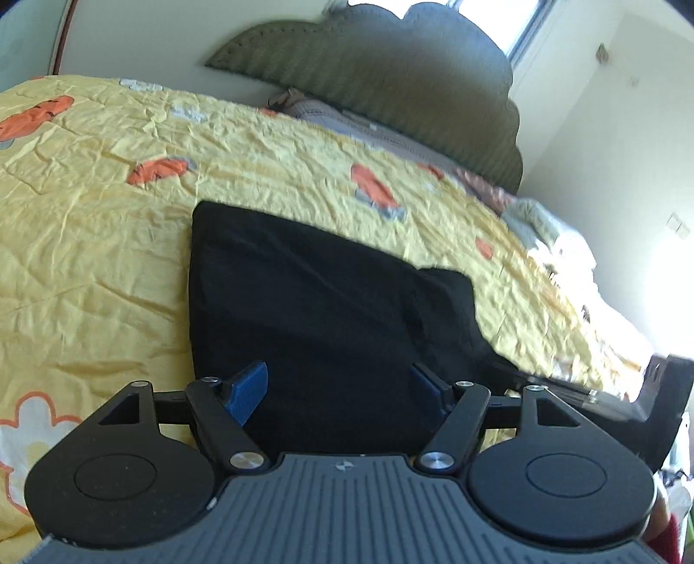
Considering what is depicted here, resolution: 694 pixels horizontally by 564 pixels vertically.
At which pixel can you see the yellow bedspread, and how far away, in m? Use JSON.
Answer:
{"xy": [87, 242], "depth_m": 0.189}

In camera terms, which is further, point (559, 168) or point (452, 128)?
point (559, 168)

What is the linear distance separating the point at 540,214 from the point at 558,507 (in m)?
1.186

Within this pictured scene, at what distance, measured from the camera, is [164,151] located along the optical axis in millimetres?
332

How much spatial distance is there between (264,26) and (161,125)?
3.368ft

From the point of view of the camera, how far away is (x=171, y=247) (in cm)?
23.3

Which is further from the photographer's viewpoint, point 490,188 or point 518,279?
point 490,188

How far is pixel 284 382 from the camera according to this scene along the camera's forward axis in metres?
0.187

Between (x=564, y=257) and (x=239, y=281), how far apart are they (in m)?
1.121

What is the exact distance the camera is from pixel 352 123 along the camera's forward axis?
1.145 meters

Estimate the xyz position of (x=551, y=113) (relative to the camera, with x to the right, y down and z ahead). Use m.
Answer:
(1.458, -1.247, 1.659)

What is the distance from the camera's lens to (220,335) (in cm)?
18.7

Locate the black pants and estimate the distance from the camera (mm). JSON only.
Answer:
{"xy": [321, 313], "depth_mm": 239}

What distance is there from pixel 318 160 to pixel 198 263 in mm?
398

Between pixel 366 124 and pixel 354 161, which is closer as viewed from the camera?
pixel 354 161

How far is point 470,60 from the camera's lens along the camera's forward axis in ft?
4.215

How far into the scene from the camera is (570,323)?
53.6cm

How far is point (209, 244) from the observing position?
0.225 m

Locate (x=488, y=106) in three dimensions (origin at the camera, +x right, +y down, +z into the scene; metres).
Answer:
(0.848, -1.076, 1.519)
